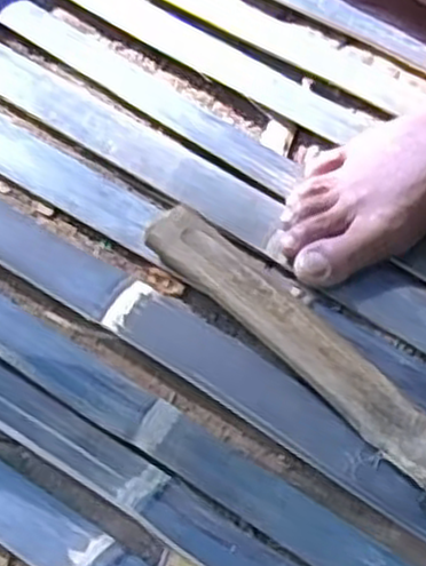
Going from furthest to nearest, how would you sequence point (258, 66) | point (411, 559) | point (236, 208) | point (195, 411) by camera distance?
1. point (258, 66)
2. point (236, 208)
3. point (195, 411)
4. point (411, 559)

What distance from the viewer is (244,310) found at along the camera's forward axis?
1.740 ft

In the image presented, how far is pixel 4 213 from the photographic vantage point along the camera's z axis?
24.15 inches

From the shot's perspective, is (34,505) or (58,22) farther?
(58,22)

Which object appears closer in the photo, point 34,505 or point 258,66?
point 34,505

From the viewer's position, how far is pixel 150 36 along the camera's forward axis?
707mm

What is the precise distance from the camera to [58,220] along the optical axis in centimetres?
60.7

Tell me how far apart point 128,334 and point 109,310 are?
1.9 centimetres

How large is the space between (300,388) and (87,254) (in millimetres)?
170

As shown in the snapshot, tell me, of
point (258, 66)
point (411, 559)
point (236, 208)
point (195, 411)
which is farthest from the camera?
point (258, 66)

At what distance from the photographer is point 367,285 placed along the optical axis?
0.57 metres

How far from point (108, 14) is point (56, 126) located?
13.0cm

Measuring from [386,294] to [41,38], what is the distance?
33.1cm

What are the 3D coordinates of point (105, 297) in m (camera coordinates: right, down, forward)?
(-0.066, 0.010, 0.554)

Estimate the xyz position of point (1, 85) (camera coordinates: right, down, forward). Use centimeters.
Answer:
(-14.8, -13.8, 66.4)

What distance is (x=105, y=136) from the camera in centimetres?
63.4

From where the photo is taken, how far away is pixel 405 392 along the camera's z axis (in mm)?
507

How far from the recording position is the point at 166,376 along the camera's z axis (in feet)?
1.78

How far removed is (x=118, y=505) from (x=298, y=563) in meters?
0.10

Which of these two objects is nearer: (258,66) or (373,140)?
(373,140)

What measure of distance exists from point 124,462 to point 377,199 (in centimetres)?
23.0

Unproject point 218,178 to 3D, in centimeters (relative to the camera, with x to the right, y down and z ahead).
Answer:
(0.4, -6.9, 61.1)

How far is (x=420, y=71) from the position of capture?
26.03 inches
